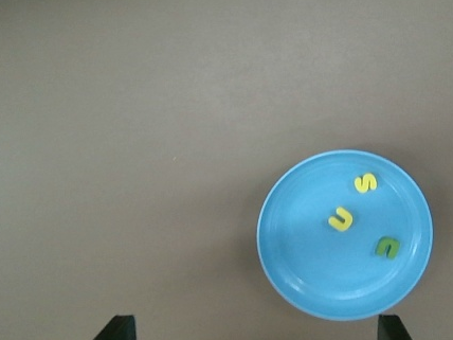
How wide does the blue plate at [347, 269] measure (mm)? ~196 mm
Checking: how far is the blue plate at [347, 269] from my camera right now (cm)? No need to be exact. ~48 cm
